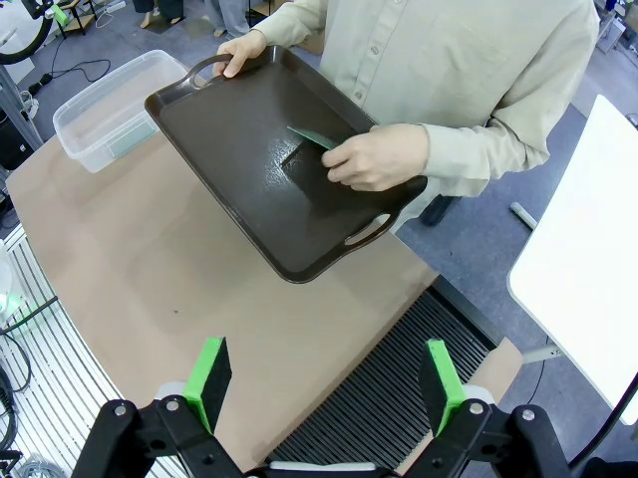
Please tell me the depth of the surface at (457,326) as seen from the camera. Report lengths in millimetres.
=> The surface at (457,326) sits about 636mm away.
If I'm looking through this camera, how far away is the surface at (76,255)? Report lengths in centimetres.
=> Approximately 62.9cm.
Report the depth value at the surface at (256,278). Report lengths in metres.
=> Maybe 0.657m.
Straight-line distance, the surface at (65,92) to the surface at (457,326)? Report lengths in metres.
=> approx 2.581m
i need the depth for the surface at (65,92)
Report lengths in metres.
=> Roughly 1.808m.
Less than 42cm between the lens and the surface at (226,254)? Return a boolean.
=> false
